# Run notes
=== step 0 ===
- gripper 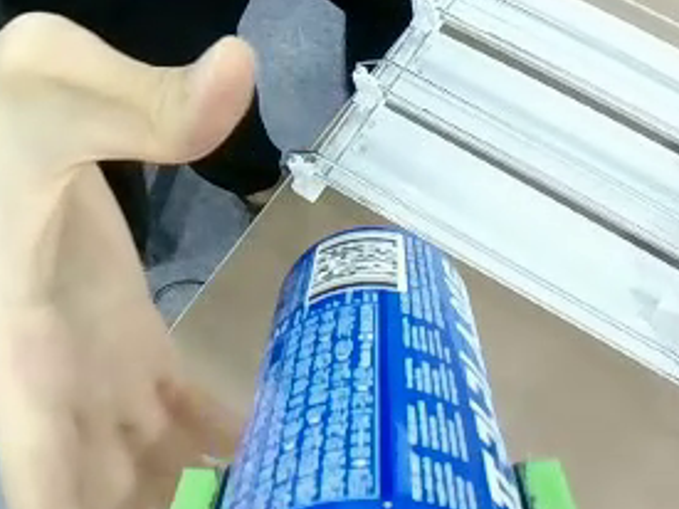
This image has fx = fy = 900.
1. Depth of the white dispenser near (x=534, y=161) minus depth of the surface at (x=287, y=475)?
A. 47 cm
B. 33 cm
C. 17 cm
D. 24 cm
A
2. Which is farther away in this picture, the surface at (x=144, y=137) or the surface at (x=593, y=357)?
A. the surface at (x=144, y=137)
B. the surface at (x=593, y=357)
B
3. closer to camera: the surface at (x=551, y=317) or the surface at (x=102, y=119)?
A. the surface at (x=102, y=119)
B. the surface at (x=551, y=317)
A
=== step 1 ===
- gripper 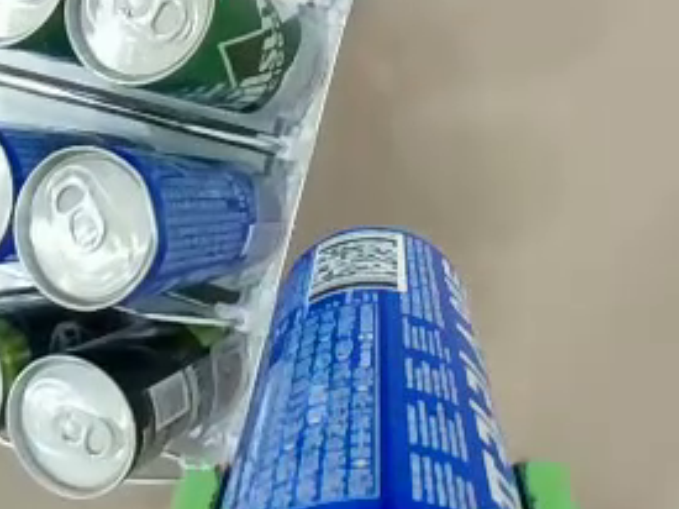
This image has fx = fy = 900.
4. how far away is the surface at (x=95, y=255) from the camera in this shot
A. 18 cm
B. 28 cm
B
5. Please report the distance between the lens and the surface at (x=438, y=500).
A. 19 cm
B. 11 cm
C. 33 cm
B
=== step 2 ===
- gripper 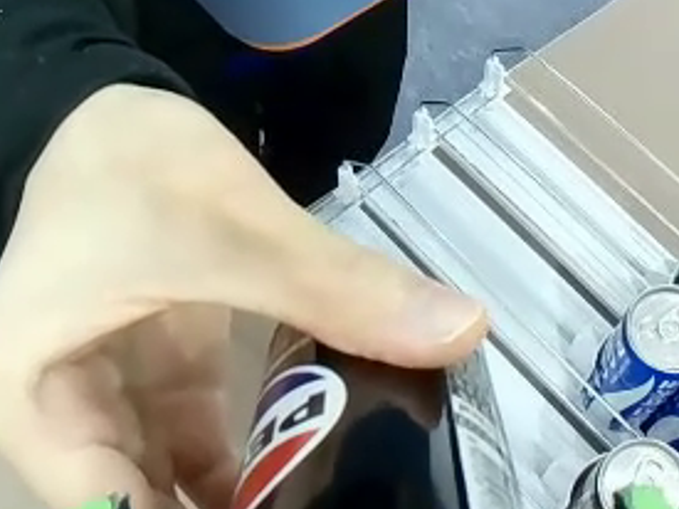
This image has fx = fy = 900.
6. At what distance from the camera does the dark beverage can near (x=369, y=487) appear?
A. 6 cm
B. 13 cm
B
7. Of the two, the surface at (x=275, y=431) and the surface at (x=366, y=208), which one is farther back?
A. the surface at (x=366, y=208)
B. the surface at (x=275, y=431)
A
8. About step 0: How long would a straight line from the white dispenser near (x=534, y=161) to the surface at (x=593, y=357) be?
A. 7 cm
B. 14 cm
B
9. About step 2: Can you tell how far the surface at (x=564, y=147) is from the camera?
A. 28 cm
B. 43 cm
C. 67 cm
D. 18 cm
C
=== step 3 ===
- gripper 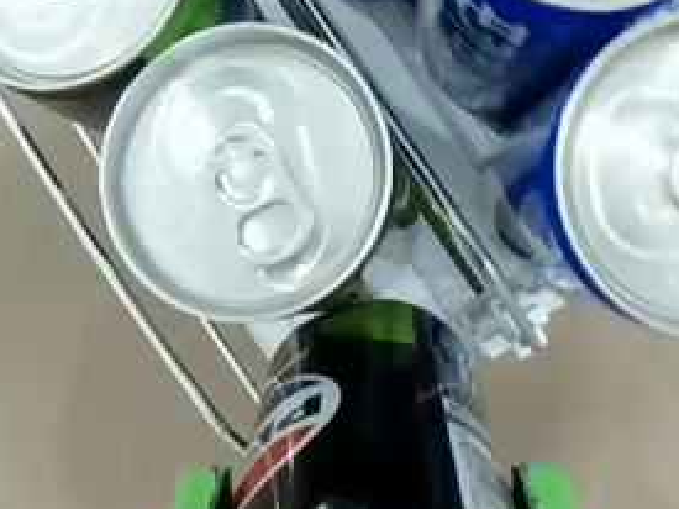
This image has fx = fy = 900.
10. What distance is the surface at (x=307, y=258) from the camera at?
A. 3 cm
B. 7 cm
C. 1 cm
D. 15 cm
D
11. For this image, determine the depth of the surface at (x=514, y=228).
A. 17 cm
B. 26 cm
B
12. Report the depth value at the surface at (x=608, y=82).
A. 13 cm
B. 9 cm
A
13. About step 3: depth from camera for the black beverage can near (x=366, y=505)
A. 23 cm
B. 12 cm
B
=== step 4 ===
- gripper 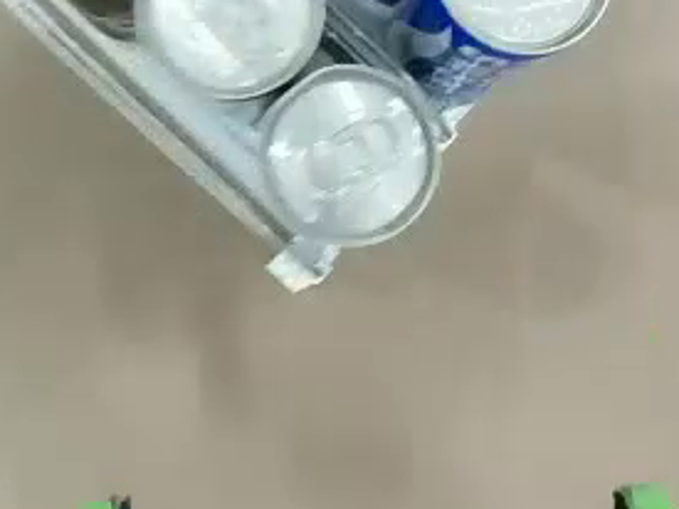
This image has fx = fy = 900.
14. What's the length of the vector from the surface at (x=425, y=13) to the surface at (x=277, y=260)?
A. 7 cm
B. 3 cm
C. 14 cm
C
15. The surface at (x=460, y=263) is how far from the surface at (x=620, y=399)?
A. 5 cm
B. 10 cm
B
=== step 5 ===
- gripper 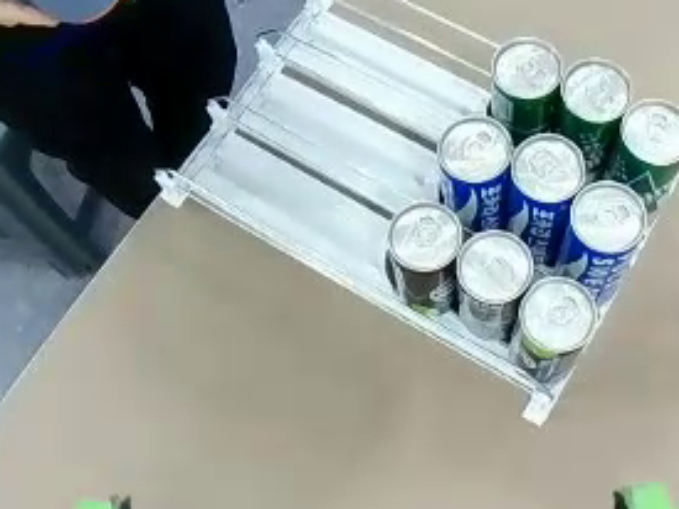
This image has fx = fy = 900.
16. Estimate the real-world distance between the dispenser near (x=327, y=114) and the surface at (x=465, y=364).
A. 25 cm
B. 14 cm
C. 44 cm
A
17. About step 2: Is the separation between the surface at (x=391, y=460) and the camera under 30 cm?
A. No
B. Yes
B
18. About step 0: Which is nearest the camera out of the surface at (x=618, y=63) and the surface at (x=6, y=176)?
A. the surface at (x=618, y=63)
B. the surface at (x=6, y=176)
B
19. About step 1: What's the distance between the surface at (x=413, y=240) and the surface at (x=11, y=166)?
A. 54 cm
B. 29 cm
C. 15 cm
C
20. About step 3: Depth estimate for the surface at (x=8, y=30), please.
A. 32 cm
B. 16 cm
B
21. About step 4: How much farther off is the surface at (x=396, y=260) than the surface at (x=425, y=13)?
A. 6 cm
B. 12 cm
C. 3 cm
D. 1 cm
B
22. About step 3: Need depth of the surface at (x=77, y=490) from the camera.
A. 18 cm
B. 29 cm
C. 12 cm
B
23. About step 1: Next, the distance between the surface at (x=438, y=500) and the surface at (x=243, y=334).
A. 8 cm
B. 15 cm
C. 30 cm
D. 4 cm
C
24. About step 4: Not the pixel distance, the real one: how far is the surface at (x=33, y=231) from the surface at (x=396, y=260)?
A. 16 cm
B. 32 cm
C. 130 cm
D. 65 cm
A
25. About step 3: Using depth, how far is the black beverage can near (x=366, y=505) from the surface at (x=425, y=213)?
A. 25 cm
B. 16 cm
B
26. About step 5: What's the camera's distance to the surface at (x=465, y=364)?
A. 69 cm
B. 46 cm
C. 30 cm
A
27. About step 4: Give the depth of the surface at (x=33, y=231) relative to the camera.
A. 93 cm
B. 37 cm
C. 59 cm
B
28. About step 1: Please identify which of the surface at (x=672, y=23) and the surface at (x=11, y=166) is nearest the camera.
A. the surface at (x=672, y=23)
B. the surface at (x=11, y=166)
B
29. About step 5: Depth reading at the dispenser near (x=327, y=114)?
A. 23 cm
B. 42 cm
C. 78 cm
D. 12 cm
C
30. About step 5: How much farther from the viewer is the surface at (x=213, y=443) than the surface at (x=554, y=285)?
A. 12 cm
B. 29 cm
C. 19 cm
A
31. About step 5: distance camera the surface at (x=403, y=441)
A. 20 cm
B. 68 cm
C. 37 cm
B
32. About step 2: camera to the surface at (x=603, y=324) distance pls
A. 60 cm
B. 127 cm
A
